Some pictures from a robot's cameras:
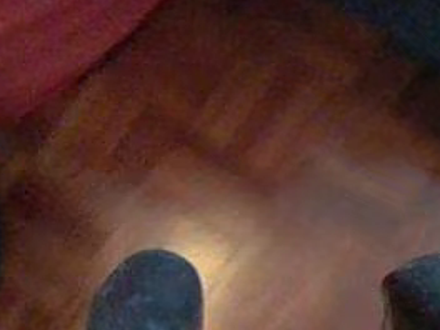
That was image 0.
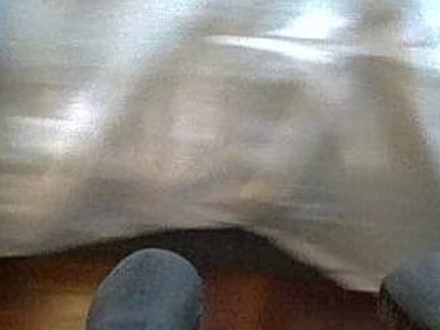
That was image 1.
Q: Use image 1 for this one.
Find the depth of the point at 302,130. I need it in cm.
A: 30.1
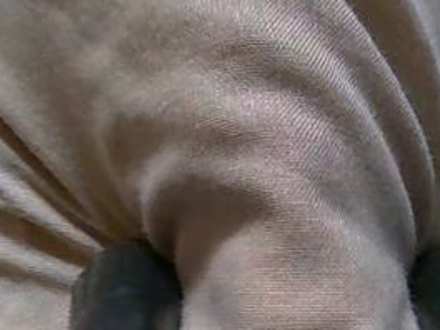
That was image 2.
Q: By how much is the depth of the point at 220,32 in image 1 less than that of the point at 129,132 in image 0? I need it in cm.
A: 47.6
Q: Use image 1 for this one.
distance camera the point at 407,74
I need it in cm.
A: 28.1
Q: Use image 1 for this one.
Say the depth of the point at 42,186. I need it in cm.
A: 34.2
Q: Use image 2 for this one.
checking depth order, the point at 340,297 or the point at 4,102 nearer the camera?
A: point at 340,297
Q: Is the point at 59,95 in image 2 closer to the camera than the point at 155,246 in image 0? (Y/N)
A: Y
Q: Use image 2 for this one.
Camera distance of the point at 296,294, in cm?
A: 6.8
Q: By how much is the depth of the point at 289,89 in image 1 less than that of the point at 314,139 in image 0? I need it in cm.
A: 43.6
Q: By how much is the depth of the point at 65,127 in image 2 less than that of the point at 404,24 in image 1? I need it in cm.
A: 18.3
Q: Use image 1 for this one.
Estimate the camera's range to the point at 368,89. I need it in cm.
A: 28.6
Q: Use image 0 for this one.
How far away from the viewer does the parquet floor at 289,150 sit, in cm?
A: 72.8
